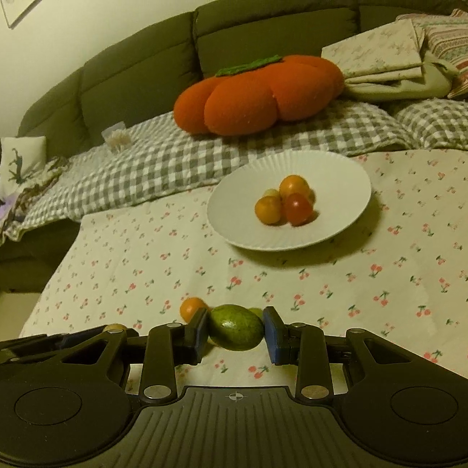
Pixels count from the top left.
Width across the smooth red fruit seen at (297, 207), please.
About 37 mm

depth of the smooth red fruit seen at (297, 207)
About 307 mm

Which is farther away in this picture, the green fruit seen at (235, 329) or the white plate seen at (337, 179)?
The white plate

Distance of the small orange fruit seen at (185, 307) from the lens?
About 250 mm

